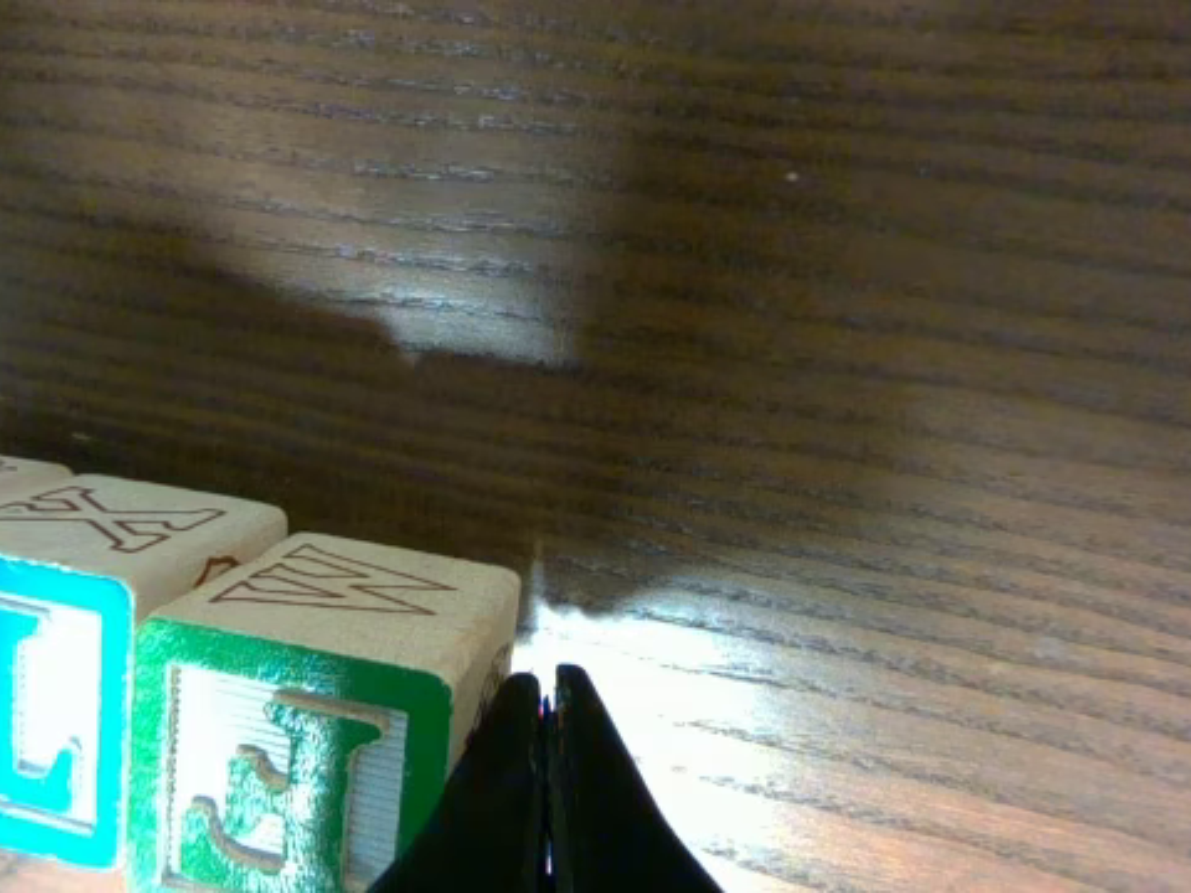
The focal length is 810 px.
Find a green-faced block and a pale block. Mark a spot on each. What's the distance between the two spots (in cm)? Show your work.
Green-faced block: pixel (321, 668), depth ≈ 7.8 cm
Pale block: pixel (13, 584), depth ≈ 8.2 cm
Difference across the image ≈ 3.3 cm
Depth difference = 8.2 − 7.8 = 0.4 cm
Straight-line distance = √(difference across the image² + depth difference²) = √(3.3² + 0.4²) = 3.3 cm
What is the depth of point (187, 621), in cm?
8.0
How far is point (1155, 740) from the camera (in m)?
0.10
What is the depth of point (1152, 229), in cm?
8.2
